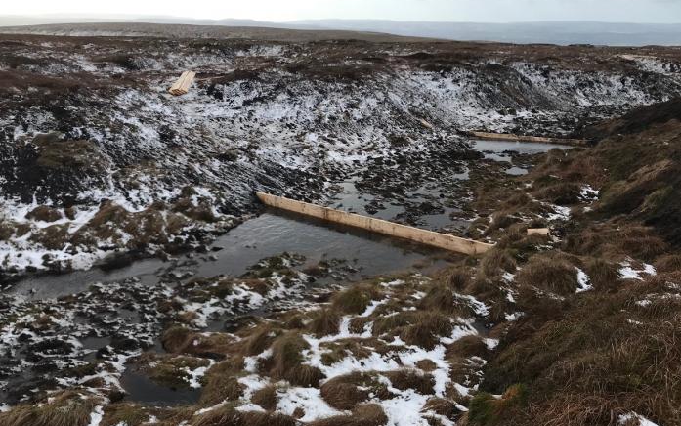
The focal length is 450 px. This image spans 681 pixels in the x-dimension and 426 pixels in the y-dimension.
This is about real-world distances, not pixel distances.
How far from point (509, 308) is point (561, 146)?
27612mm

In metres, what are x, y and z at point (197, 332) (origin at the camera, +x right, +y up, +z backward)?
(-3.87, -3.25, -12.11)

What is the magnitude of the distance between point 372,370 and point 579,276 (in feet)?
21.3

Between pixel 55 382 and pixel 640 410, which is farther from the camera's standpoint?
pixel 55 382

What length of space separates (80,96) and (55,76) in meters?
10.2

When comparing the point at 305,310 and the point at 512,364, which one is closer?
the point at 512,364

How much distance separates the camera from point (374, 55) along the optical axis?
5631 cm

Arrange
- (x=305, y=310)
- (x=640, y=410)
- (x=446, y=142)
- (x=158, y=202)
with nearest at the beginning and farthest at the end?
(x=640, y=410)
(x=305, y=310)
(x=158, y=202)
(x=446, y=142)

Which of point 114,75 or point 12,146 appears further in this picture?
point 114,75

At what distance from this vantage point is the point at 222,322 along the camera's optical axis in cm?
1279

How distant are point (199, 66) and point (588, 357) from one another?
56419mm

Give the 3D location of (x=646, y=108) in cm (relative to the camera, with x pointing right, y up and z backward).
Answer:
(2373, 807, -3471)

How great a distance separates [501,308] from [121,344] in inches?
386

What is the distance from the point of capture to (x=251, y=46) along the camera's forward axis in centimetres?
6686

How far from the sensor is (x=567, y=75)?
5369cm

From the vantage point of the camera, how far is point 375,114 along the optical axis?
36.8 m

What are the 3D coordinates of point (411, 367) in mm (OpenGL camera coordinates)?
(1452, -3155, -9038)

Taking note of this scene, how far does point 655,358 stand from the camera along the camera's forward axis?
5981 millimetres

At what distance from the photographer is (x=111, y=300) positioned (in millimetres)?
13675

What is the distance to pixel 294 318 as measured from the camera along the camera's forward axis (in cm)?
1192

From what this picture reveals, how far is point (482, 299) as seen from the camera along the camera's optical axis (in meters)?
11.8

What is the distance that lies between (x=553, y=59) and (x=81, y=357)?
64359mm

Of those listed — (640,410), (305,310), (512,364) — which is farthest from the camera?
(305,310)
